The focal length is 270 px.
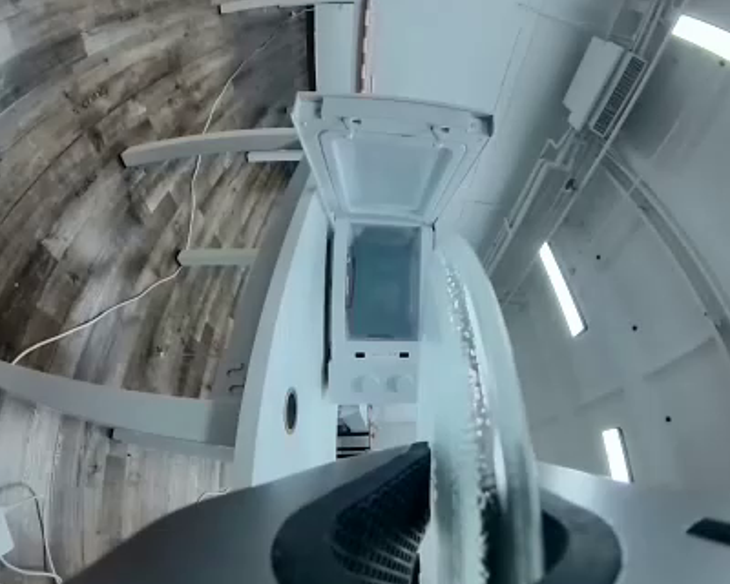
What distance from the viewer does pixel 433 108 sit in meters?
0.282

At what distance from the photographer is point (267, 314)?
345mm

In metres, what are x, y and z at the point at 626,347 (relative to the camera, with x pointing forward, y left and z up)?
(2.085, -2.791, -0.601)

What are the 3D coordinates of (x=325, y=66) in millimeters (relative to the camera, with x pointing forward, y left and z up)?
(2282, 479, 2111)

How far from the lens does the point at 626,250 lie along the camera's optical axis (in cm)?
211.4

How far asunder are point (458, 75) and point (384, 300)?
2.829m

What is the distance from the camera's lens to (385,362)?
0.600 meters

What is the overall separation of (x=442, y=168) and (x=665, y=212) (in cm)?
280.1

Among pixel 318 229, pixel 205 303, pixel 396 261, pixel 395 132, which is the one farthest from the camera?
pixel 205 303

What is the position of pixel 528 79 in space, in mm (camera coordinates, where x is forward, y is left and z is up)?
(2210, -1594, 2362)

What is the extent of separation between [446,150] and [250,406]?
0.388 meters

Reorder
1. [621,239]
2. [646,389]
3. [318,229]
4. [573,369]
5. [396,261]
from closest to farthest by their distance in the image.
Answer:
1. [318,229]
2. [396,261]
3. [646,389]
4. [621,239]
5. [573,369]

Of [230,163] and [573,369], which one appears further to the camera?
[573,369]

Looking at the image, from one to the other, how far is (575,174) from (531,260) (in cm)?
138.8

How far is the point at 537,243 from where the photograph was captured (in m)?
3.315

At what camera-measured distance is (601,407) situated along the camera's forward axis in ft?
7.793

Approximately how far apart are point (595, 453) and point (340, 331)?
3866 millimetres

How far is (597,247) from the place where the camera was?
257.2cm

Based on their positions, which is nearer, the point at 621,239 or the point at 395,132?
the point at 395,132

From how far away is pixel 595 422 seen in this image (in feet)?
7.983

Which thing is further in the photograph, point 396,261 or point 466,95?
point 466,95

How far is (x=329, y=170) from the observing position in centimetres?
42.9

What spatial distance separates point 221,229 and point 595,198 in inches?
149.79
